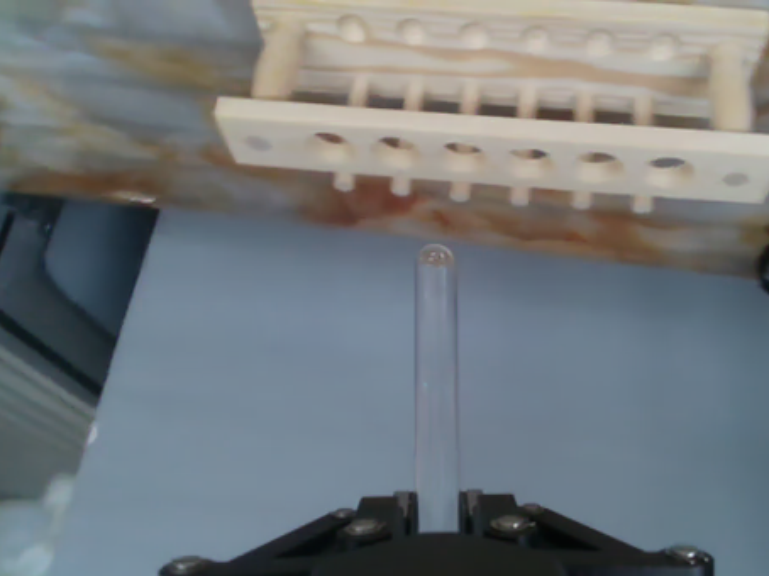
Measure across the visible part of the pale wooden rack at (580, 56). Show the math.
Physical size ≈ 22.0 cm
Opposite edges: (252, 89), (753, 113)
Size in pixels = sqrt((753 - 252)^2 + (113 - 89)^2) = 502 px
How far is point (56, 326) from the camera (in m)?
0.755
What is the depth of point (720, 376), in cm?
70.1
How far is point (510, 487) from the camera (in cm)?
65.4
